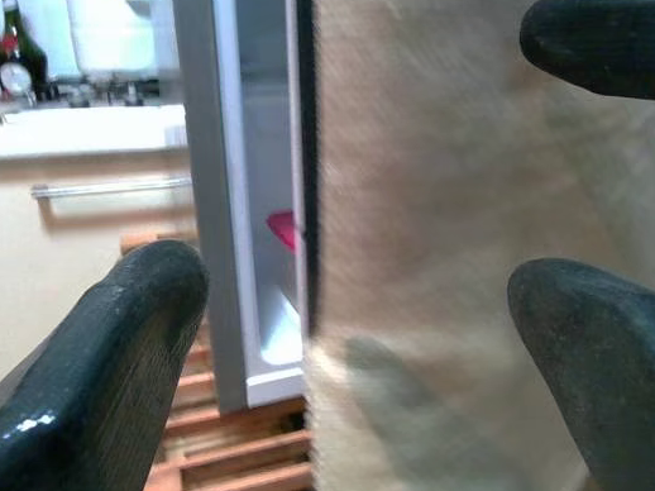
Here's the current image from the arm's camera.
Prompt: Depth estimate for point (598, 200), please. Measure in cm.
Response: 15.8 centimeters.

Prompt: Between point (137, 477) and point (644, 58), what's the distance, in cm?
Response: 11.9 centimeters.

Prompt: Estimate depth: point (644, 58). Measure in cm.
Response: 10.1 centimeters.

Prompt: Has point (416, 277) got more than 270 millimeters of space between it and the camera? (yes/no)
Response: No.

